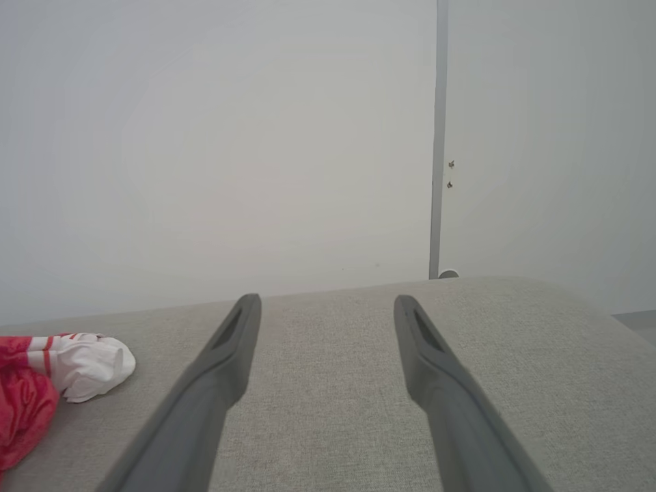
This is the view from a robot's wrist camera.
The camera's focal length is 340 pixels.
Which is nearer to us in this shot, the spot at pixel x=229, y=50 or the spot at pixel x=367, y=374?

spot at pixel x=367, y=374

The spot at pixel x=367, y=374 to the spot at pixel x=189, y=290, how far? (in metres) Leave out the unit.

0.422

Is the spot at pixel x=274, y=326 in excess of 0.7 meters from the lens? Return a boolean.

False

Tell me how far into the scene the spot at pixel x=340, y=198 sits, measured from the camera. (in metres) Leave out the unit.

0.574

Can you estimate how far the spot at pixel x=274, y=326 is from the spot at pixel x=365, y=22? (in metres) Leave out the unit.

0.445

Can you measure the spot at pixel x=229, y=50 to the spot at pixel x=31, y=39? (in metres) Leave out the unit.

0.280

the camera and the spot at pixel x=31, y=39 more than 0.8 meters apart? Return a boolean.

False

